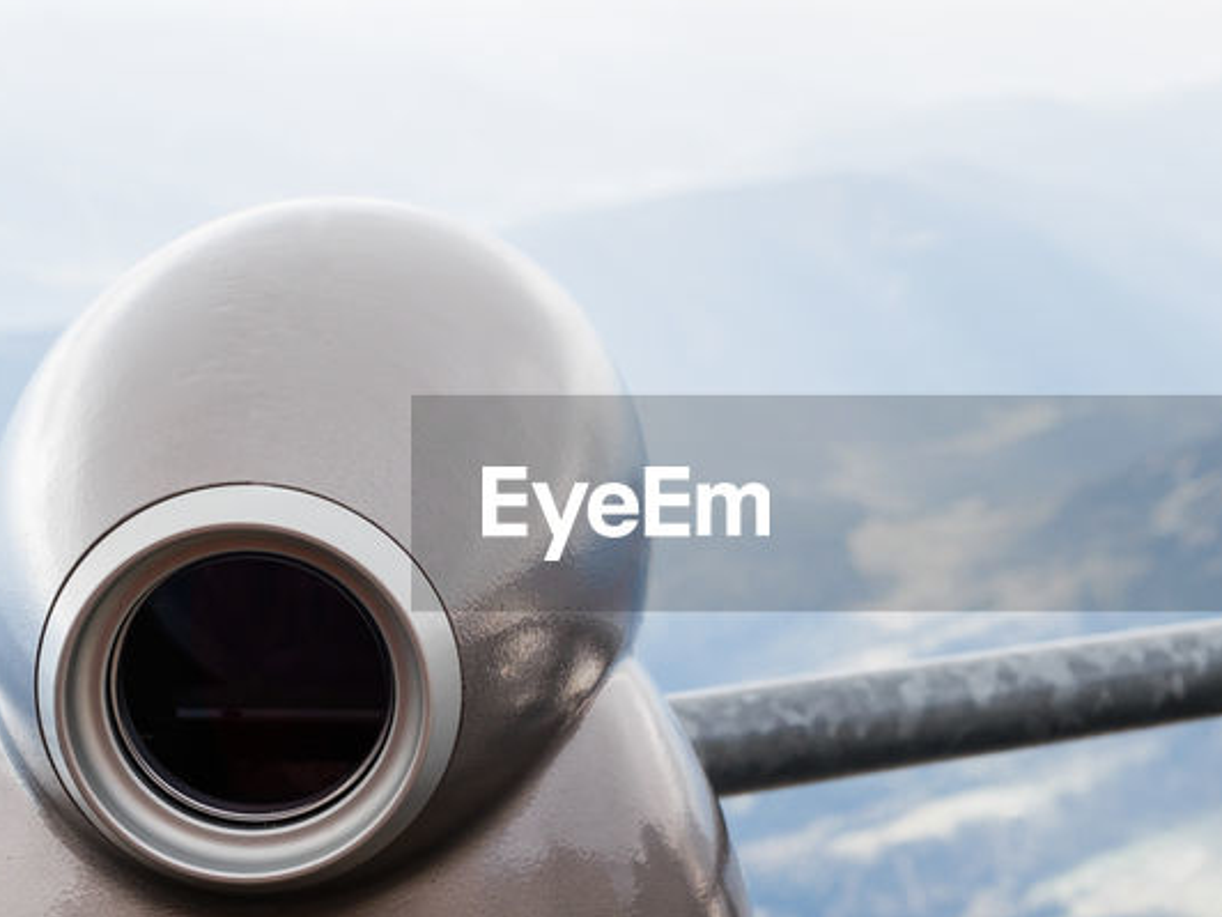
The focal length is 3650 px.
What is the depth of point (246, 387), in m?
1.025
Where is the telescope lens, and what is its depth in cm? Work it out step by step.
Pixel: (251, 686)
Edge pixels: (113, 665), (391, 709)
Apparent span = √((391 − 113)² + (709 − 665)²) = 281 px
True span ≈ 8.0 cm
Depth = focal length × true span ÷ apparent span = 3650 × 8.0 ÷ 281 = 103.9 cm
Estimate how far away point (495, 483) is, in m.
1.036
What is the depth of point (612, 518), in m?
1.076
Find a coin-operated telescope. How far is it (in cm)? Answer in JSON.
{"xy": [297, 856], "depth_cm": 101.1}
